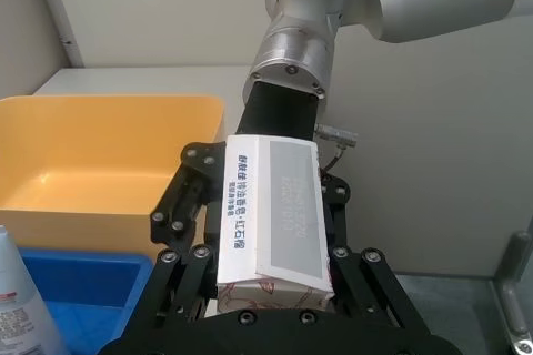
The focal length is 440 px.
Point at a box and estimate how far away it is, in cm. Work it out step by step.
Location: (272, 264)
Edge pixels: (221, 223), (323, 223)
Size in the image = 323 − 221 = 102 px
True size ≈ 3.4 cm
Distance from the camera = focal length × true size / size in the image = 440 × 3.4 / 102 = 14.7 cm
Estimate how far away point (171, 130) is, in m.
0.499
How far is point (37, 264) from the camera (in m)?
0.389
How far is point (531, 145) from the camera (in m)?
0.901
